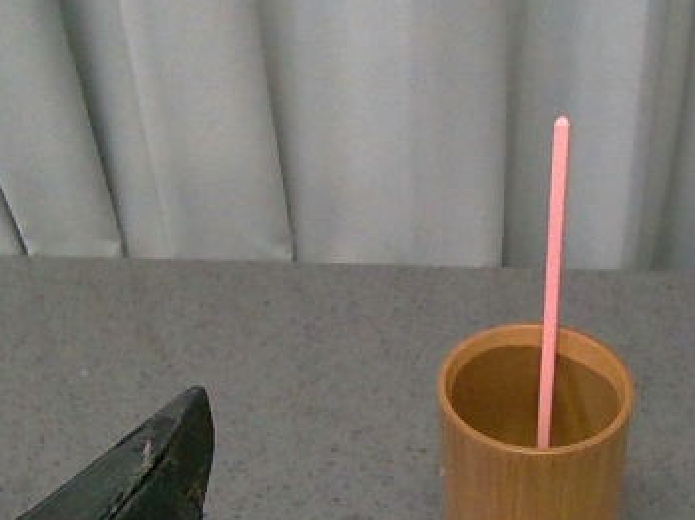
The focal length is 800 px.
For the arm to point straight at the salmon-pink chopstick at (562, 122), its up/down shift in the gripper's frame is 3 inches down.
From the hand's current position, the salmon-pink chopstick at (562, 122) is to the right.
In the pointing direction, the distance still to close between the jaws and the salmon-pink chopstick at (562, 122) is 10 inches.
